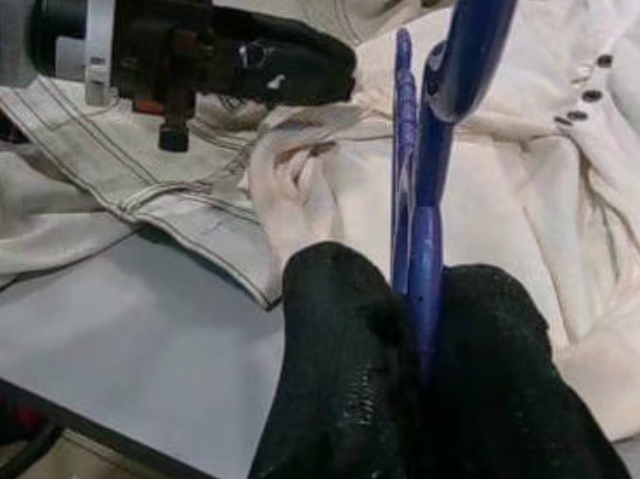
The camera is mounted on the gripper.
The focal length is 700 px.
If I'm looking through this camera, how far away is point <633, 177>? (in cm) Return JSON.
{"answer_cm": 30.4}
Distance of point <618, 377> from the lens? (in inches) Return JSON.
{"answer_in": 9.0}
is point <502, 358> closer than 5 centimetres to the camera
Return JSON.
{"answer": false}
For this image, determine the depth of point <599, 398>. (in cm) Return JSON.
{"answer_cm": 22.3}
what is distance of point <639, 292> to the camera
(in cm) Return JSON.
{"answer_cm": 25.6}
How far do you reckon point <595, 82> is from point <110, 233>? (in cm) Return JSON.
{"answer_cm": 28.4}
